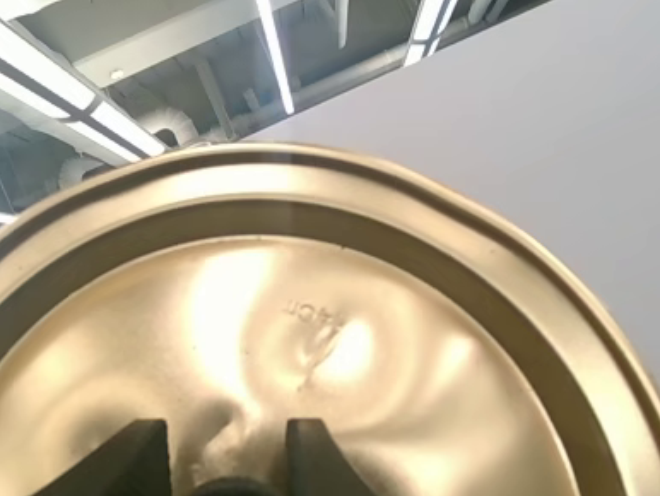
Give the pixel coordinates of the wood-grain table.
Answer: not in frame
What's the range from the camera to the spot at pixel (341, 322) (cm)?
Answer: 14.2
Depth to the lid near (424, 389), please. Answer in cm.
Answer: 13.9
